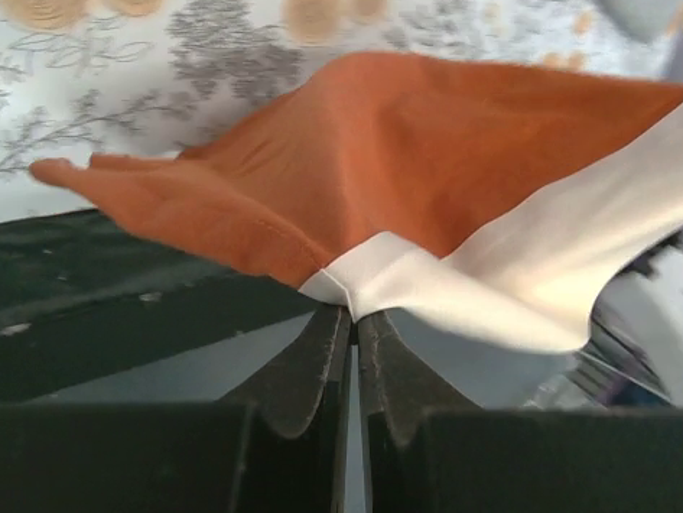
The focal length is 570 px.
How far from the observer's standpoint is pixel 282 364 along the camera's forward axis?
0.311ft

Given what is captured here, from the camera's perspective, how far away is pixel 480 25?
423 millimetres

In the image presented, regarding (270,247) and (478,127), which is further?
(478,127)

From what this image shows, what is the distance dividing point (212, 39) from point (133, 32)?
0.139 feet

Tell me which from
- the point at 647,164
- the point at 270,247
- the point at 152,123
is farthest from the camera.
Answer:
the point at 152,123

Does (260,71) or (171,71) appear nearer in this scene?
(171,71)

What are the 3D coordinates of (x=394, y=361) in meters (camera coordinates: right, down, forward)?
(0.009, 0.018, 0.096)

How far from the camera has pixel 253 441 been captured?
0.036 m

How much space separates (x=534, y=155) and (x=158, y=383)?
0.301m

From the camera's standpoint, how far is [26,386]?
347 mm

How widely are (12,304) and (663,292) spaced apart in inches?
17.77

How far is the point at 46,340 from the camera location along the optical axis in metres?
0.340

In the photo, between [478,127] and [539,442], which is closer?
[539,442]

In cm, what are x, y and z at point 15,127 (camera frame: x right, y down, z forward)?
(-15.7, -6.2, 27.4)

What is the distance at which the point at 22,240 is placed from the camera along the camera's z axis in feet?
0.993

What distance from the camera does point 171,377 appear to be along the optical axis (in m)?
0.412

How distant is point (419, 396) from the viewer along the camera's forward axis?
0.081 m

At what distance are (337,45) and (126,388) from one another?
10.58 inches

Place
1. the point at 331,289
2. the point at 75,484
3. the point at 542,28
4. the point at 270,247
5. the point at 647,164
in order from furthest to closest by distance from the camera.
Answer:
the point at 542,28 > the point at 647,164 > the point at 270,247 > the point at 331,289 > the point at 75,484

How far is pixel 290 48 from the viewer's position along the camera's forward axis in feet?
1.114

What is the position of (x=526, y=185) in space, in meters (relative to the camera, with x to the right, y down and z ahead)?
(0.079, -0.030, 0.240)

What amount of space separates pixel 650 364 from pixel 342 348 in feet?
1.486

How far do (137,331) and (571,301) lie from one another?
0.273 m
